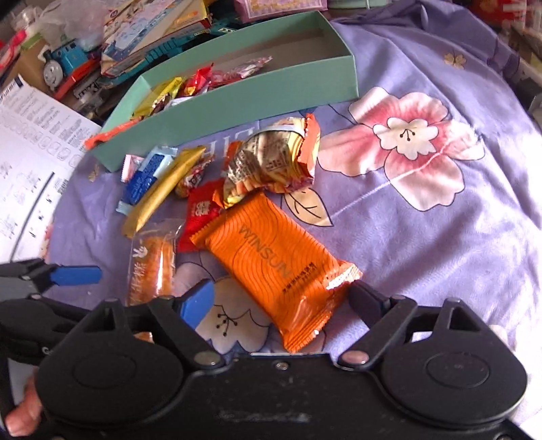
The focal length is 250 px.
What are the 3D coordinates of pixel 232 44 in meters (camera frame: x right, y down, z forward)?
(-0.089, -0.336, 0.378)

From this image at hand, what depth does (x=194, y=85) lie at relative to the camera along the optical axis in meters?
0.333

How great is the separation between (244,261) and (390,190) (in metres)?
0.124

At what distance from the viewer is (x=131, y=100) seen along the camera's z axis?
0.382 m

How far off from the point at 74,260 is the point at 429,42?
0.650 metres

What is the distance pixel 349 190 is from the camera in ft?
0.640

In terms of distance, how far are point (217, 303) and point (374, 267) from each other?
118 mm

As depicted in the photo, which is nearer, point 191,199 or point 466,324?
point 466,324

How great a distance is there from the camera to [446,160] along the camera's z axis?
18.3cm

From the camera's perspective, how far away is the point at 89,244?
0.265 m

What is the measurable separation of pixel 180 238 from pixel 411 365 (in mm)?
197

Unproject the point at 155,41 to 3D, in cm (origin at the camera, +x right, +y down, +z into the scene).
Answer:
(-29.2, -42.9, 42.2)

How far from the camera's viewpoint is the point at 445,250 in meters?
0.149

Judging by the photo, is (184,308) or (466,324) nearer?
(466,324)

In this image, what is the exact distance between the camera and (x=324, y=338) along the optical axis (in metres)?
0.142

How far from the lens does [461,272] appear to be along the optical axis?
0.454 ft

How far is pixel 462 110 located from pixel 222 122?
286 mm

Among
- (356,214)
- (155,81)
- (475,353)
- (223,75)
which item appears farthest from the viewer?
(155,81)

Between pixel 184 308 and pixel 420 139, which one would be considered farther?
pixel 420 139

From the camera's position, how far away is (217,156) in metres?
0.269

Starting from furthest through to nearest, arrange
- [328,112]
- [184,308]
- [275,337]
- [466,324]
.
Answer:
[328,112] → [275,337] → [184,308] → [466,324]

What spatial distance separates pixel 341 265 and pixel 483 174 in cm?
16.0

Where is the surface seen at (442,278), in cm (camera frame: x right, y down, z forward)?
(10.9, 3.7, 14.2)
